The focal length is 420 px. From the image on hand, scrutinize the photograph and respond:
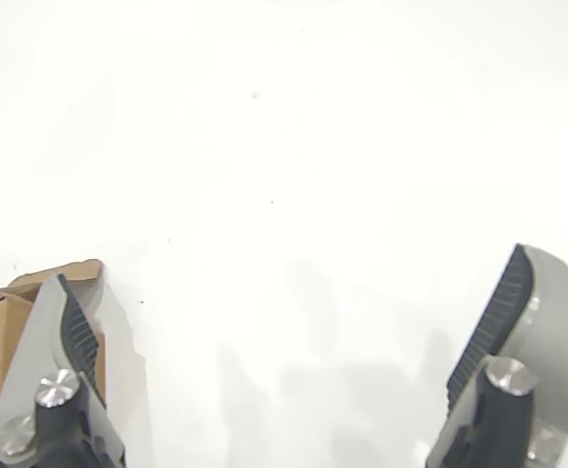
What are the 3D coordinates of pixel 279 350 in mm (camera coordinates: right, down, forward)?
(-1, 68, 245)

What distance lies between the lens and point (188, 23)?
411mm

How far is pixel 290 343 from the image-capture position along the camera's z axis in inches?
9.70

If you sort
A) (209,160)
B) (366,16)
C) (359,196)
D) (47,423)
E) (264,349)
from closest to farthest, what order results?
(47,423)
(264,349)
(359,196)
(209,160)
(366,16)

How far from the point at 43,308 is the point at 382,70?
0.311 meters

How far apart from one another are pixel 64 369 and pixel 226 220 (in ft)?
0.704

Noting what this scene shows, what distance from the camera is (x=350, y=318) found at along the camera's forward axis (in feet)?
0.811

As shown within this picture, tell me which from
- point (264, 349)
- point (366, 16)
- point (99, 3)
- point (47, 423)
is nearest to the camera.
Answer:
point (47, 423)

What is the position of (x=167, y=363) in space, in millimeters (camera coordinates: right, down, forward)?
(-71, 80, 254)

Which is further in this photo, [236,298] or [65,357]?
[236,298]

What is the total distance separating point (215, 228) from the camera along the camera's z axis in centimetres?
29.4

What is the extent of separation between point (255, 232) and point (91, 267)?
11.8cm

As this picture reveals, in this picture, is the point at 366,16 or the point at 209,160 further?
the point at 366,16

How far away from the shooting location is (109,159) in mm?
345

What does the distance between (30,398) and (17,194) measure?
328mm

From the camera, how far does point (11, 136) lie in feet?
1.263

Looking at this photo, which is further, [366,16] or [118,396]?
[366,16]

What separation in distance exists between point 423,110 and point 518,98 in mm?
64

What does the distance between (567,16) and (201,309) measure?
1.148ft

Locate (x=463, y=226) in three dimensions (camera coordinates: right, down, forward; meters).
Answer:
(0.112, -0.006, 0.262)

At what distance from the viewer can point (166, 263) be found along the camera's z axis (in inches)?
11.32

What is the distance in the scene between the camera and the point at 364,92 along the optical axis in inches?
12.86

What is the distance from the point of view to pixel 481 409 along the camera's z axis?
0.076m
